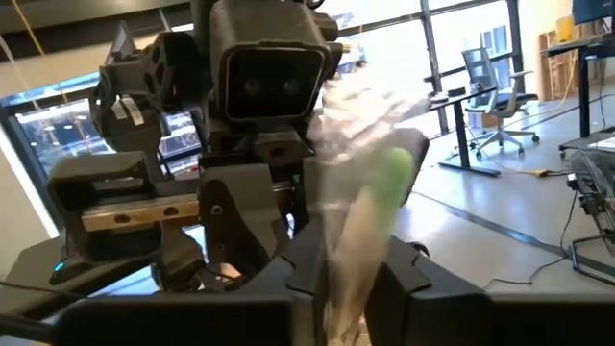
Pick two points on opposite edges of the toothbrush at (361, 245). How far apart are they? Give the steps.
Actual size ≈ 1.2 cm
Endpoints: (340, 237), (386, 254)
Size in the image = √((386 − 340)² + (254 − 237)²) = 49 px
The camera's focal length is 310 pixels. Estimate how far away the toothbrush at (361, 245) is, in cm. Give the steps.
Distance from the camera = focal length × actual size ÷ size in the image = 310 × 1.2 ÷ 49 = 7.6 cm
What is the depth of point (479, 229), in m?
2.15
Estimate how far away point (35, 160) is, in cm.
287.6
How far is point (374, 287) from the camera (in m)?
0.08
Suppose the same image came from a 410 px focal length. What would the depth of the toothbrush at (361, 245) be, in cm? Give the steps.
Distance from the camera = focal length × actual size ÷ size in the image = 410 × 1.2 ÷ 49 = 10.0 cm
